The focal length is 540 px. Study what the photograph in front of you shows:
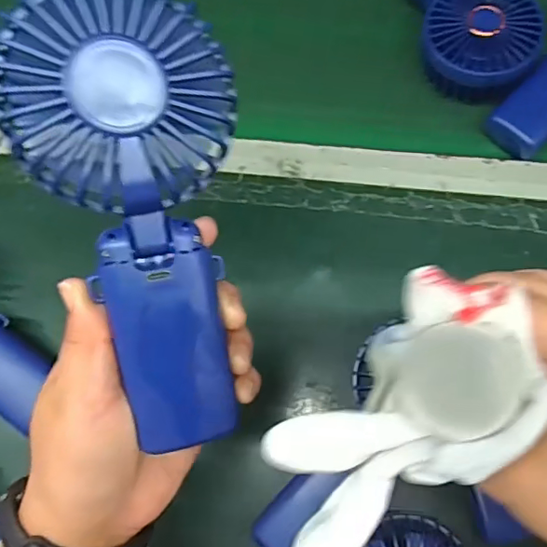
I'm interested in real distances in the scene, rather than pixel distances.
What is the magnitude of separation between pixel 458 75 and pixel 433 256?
0.134 meters

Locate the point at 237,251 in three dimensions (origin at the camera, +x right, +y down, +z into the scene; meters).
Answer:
(-0.025, -0.016, 0.399)

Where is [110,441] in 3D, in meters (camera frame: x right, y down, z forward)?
(-0.065, 0.067, 0.222)

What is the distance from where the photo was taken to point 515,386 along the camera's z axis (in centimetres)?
18.4

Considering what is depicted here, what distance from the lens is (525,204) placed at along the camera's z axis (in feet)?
1.256

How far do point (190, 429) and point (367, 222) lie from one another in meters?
0.220

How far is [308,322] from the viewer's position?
389 mm

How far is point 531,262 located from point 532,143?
88 mm

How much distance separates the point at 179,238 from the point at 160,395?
0.064 m

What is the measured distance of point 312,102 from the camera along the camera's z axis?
502mm

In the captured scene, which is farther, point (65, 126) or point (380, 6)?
point (380, 6)

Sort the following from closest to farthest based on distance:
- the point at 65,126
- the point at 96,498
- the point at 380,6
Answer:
the point at 65,126, the point at 96,498, the point at 380,6

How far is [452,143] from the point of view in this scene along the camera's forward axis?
0.462 meters

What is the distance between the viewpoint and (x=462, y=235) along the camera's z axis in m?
0.384

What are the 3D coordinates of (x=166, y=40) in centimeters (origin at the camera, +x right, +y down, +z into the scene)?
(-3.7, -8.3, 20.3)

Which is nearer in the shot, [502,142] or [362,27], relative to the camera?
[502,142]

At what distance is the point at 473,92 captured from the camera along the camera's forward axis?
0.406 meters

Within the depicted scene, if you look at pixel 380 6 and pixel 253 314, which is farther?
pixel 380 6

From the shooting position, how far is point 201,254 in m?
0.228

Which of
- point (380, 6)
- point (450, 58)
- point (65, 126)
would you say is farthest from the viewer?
point (380, 6)

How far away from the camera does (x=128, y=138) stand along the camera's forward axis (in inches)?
7.95

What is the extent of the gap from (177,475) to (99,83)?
17.4 cm

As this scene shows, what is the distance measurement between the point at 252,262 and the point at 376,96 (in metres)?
0.202
